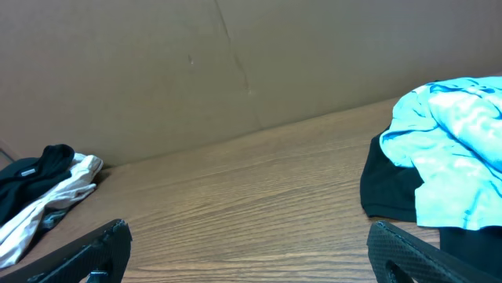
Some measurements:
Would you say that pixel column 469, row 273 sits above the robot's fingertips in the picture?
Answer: No.
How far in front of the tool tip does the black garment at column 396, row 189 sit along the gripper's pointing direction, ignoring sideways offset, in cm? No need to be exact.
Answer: 20 centimetres more.
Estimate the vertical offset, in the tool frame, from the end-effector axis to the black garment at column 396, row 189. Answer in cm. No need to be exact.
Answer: Shift 12 centimetres down.
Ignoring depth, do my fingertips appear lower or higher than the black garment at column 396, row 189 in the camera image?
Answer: The fingertips are lower in the camera image.
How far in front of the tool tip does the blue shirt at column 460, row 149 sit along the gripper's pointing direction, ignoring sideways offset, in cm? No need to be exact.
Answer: 22 centimetres more.
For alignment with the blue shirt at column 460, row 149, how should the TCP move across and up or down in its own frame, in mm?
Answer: You'd move 271 millimetres to the right and 75 millimetres down.
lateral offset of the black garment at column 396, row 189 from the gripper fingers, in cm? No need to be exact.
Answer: Estimate: 19 centimetres to the right.
